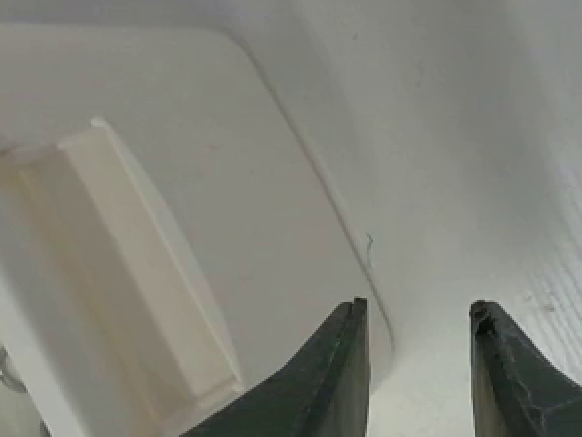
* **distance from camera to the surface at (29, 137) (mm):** 227
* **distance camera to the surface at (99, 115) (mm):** 260
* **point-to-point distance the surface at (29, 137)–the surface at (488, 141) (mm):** 168
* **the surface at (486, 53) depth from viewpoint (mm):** 297
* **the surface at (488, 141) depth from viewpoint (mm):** 306
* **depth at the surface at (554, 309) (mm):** 308
